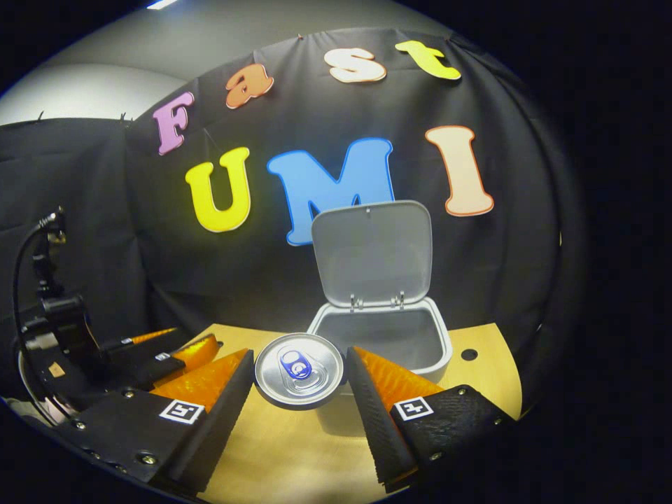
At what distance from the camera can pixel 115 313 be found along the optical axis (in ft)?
1.903

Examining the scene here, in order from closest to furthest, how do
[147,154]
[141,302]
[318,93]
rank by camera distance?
[318,93], [147,154], [141,302]

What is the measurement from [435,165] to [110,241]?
4.026 feet

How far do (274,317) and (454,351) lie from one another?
1.935 ft

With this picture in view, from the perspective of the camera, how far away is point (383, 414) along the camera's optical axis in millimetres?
70

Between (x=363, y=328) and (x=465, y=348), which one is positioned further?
(x=465, y=348)

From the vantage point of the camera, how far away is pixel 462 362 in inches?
18.42

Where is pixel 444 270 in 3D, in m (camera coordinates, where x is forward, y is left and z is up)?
(0.592, -0.314, -0.057)

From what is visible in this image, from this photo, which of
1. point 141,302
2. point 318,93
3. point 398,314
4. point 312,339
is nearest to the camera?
point 312,339

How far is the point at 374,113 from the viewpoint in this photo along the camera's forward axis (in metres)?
0.499

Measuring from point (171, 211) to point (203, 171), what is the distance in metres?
0.222

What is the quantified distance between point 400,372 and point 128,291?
43.38 inches

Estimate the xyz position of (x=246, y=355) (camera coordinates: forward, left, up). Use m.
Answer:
(0.127, 0.058, -0.079)

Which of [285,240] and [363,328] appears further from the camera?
[285,240]

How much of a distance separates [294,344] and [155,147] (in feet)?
3.236

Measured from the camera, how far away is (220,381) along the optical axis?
3.53 inches

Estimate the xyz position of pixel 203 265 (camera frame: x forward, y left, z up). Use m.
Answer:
(0.685, 0.459, -0.053)

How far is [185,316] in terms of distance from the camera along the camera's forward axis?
0.763 metres

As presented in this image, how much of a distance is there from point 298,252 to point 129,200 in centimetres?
84.1

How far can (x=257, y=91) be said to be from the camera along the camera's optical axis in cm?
51.0

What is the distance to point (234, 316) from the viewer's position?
0.724m

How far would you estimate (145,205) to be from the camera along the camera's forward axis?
0.654 metres

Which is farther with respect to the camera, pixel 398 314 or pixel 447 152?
pixel 447 152
